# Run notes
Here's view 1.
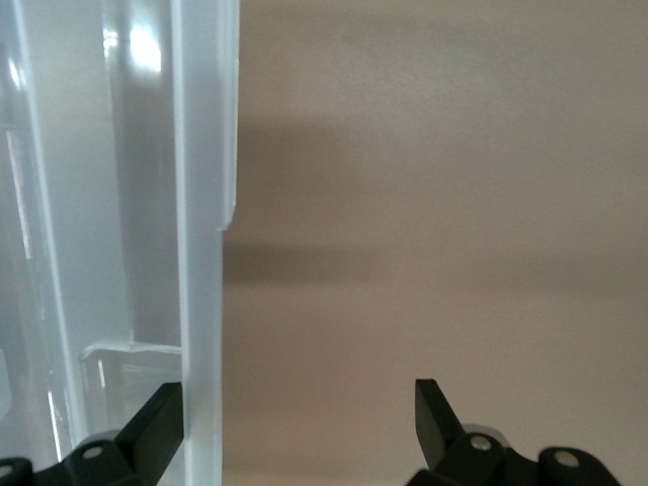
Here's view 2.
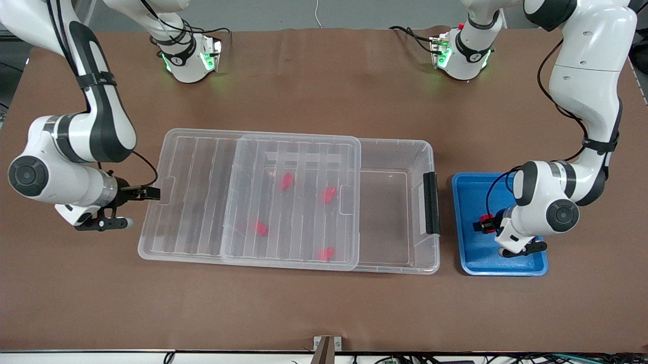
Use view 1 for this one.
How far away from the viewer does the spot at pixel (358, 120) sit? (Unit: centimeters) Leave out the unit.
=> 28.0
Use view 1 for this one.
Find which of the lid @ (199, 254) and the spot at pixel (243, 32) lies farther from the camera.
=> spot at pixel (243, 32)
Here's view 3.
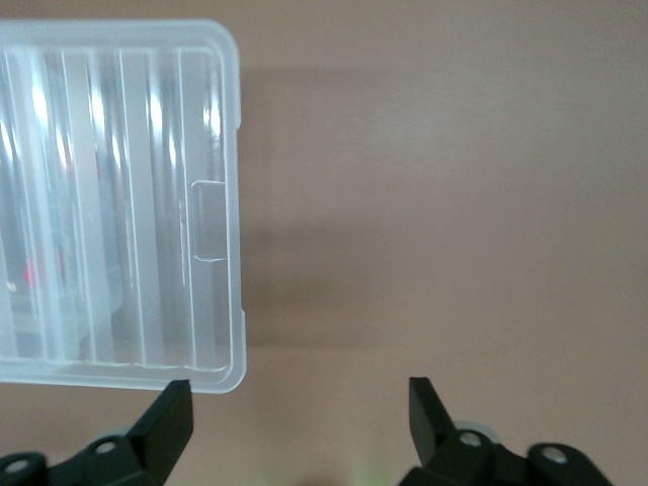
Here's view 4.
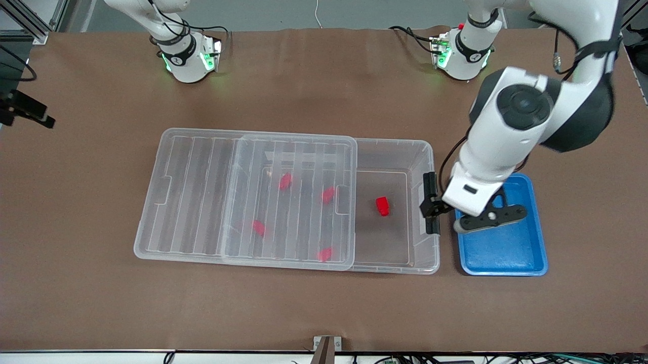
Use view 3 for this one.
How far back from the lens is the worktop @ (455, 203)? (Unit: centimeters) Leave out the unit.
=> 55.8
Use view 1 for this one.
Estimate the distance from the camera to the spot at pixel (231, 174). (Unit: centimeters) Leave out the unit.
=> 13.5
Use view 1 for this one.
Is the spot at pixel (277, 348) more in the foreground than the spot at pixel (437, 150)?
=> no
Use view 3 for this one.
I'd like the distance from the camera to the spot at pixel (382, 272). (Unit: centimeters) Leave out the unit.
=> 58.6
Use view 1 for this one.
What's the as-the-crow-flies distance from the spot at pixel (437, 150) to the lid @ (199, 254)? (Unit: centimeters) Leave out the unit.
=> 20.7
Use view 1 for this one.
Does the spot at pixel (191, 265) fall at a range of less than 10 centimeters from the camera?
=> no
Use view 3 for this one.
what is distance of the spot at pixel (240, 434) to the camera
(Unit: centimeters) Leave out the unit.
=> 65.5
